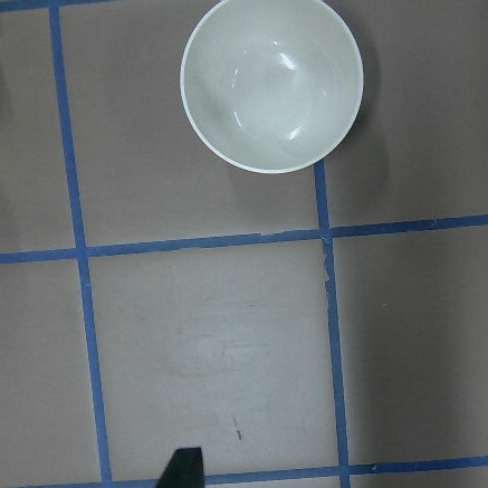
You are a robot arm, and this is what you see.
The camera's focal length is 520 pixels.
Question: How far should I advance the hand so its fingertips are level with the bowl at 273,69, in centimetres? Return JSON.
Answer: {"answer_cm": 35.1}

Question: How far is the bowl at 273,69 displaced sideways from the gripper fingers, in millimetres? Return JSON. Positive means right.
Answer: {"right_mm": -56}

